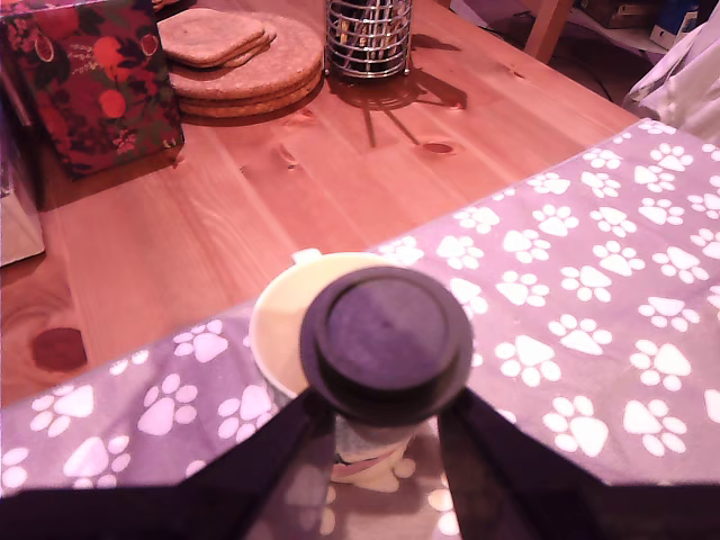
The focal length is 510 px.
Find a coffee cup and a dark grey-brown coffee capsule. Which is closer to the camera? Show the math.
Coffee cup: at (281, 327), depth ≈ 22.6 cm
Dark grey-brown coffee capsule: at (385, 339), depth ≈ 9.9 cm
Comparison: 9.9 < 22.6
Closer: dark grey-brown coffee capsule
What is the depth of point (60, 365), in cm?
28.5
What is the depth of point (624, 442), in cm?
25.8
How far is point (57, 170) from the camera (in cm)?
41.1
